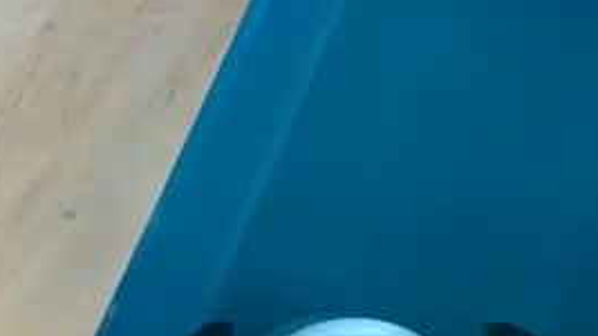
Estimate the distance between the camera and point (596, 68). Give it in centimetres.
17.5 centimeters

Range to point (330, 310) in centimetres?
15.9 centimeters

What is the depth value of point (54, 323) in centimetres?
15.3 centimeters

How far from the camera would you say point (39, 153) is in centimetres?
16.0 centimeters

40 centimeters: is point (478, 148) farther than that from the camera?
No

Estimate the distance between the camera and point (166, 92). Give it in centimetres.
16.6 centimeters

Work out how far point (77, 144) is from the camera's viewpoint. Give it in centimetres.
16.1 centimeters

